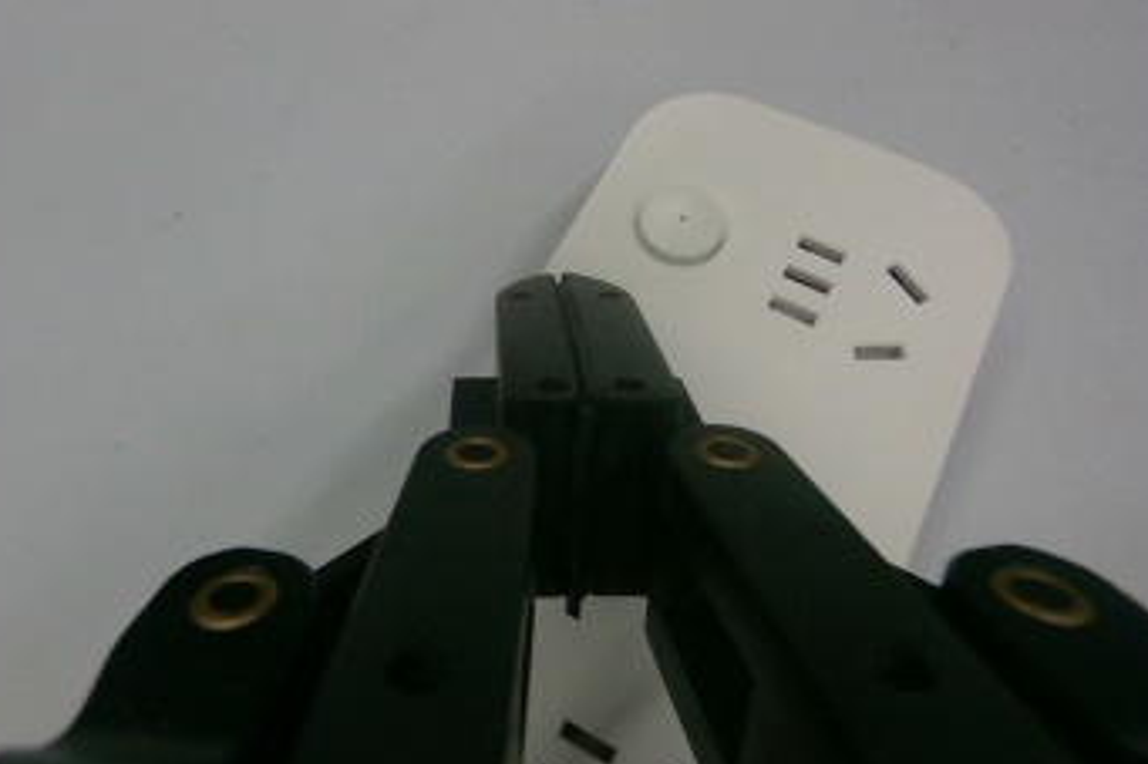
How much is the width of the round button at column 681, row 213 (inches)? 0.6 in
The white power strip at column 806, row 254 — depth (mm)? 125 mm
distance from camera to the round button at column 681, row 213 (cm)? 12.8 cm
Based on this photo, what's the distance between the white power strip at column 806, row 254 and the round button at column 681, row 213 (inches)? 0.9 in
